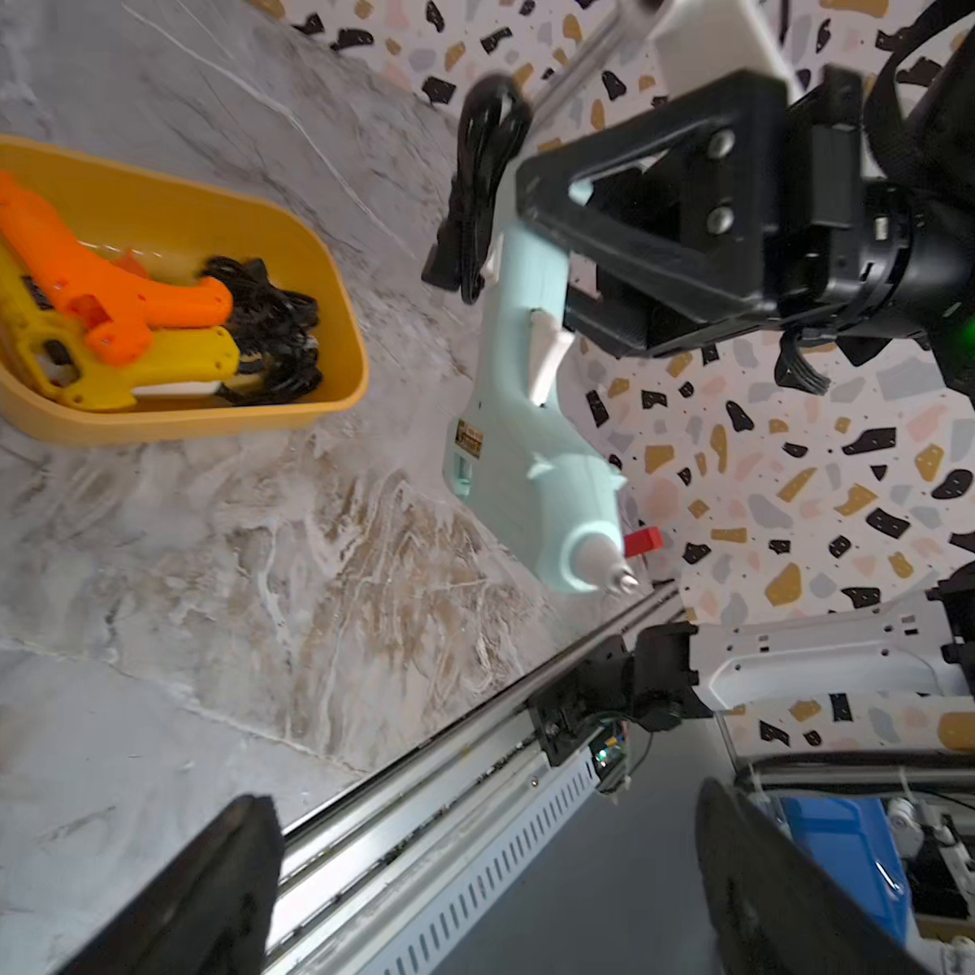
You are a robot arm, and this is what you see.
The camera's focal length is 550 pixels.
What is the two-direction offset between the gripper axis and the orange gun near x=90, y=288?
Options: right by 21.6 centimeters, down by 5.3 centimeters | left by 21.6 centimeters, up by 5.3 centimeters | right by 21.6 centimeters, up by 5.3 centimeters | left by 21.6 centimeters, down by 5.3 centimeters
left by 21.6 centimeters, up by 5.3 centimeters
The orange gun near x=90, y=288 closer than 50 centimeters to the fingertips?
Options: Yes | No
Yes
